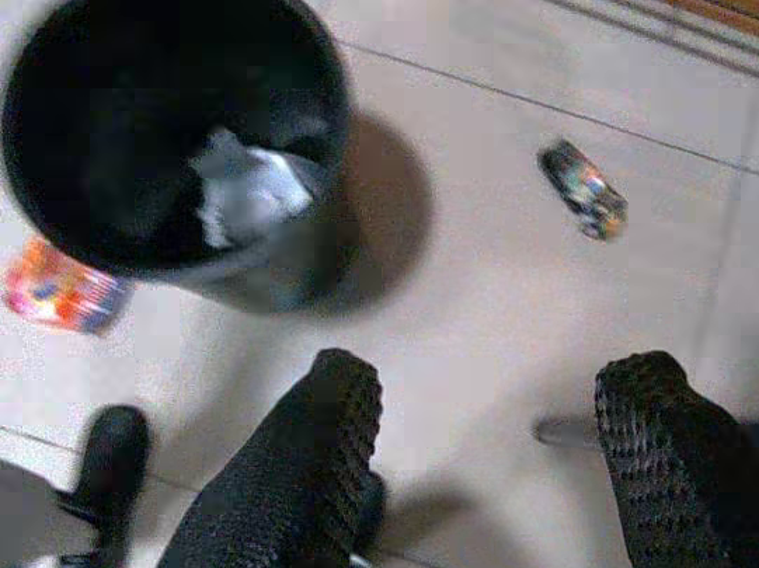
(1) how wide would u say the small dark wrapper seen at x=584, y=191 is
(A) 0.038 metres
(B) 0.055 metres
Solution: (B)
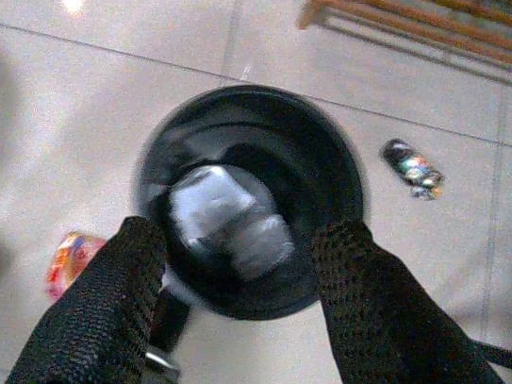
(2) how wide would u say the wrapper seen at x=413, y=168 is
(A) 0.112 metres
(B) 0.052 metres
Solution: (B)
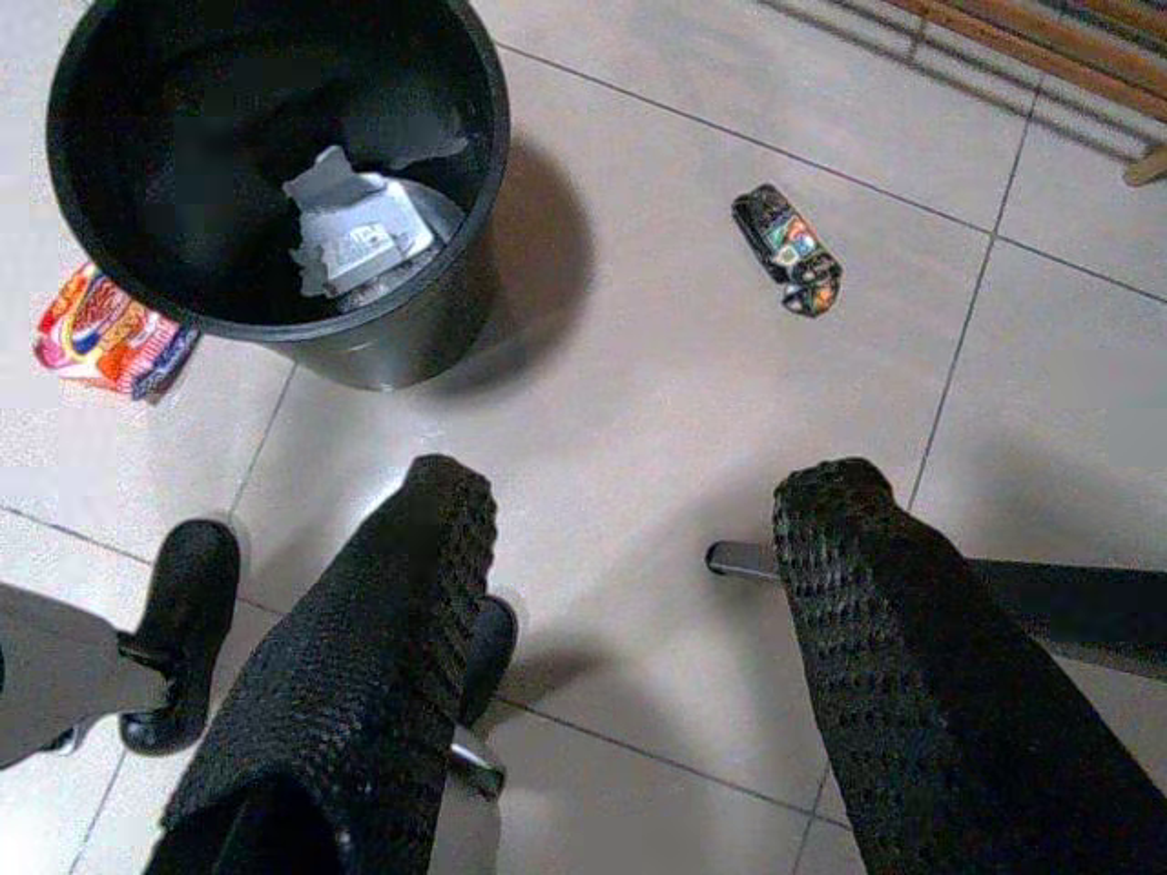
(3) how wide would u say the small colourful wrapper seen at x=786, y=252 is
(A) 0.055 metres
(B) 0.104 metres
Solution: (A)
